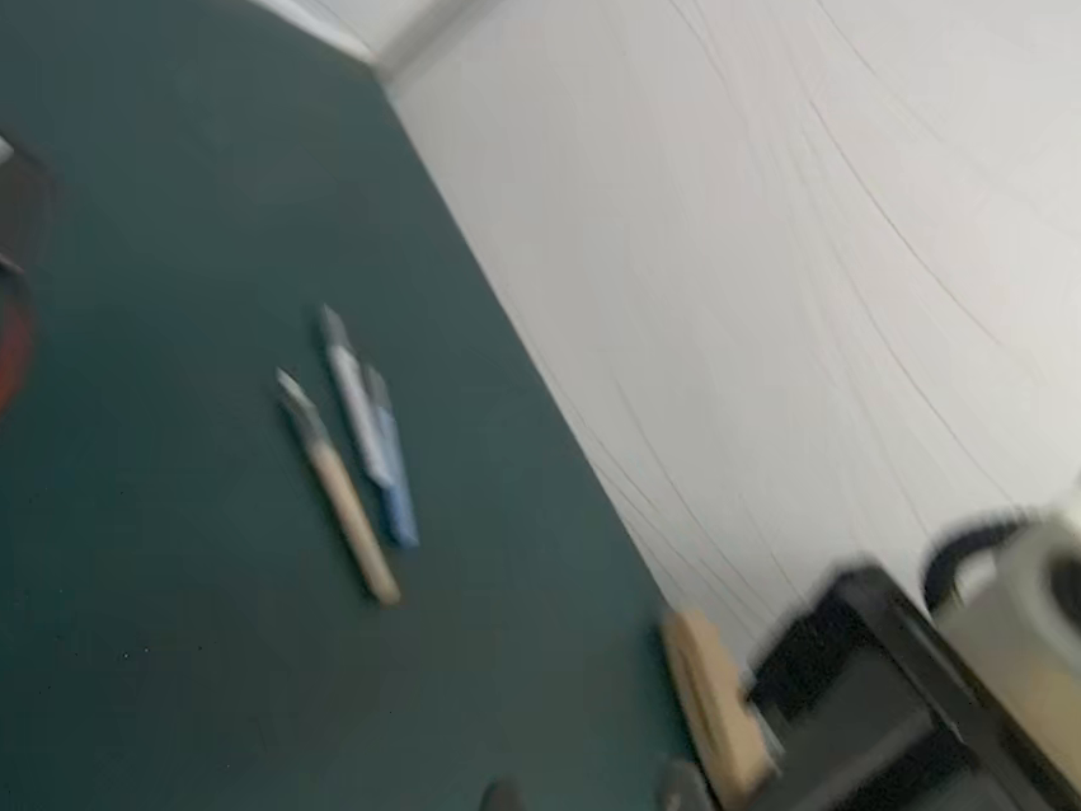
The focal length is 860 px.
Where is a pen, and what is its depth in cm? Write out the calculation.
Location: (299, 404)
Edge pixels: (282, 369), (393, 604)
Apparent size = √((393 − 282)² + (604 − 369)²) = 260 px
True size ≈ 13.2 cm
Distance from the camera = focal length × true size ÷ apparent size = 860 × 13.2 ÷ 260 = 43.7 cm
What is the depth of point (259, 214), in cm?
54.4
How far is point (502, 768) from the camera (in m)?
0.446
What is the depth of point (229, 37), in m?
0.643
